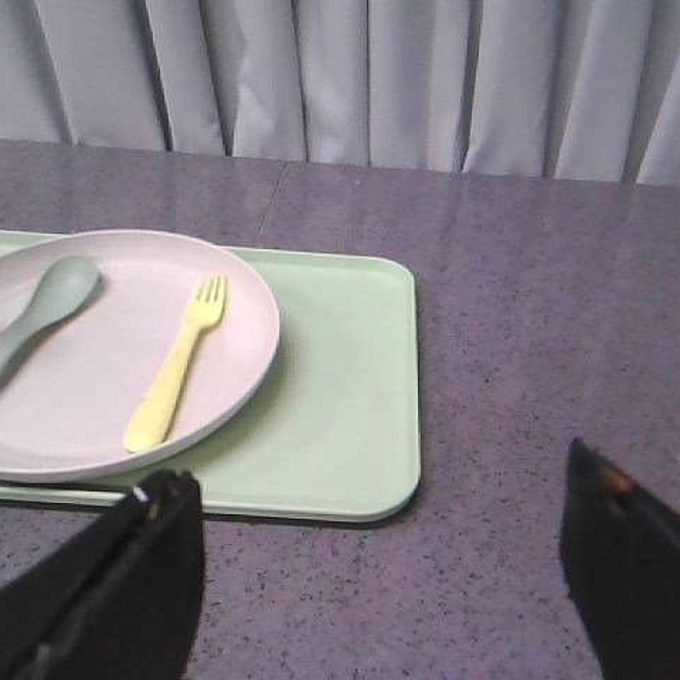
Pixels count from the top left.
Query: Project the fingertip-to-plate seen at (51, 428) vector onto the approach axis: how long is it in inches? Tell me briefly.
Result: Still 10.0 inches.
Query: For the next grasp on the green tray seen at (322, 445), shift left or shift right? Tell me briefly.
Result: Left, as far as I can tell.
Query: Along the tool's pointing axis, how far past the tip is the fork seen at (149, 424) in inches? Tell me briefly.
Result: 10.0 inches ahead.
Query: Measure the sideways offset of the fork seen at (149, 424) from the jaws. Measure in inches. Tell me briefly.
Result: Close to 5.0 inches to the left.
Query: Should you shift left or right to be lined up with the plate seen at (51, 428)? Tell me briefly.
Result: Left, as far as I can tell.
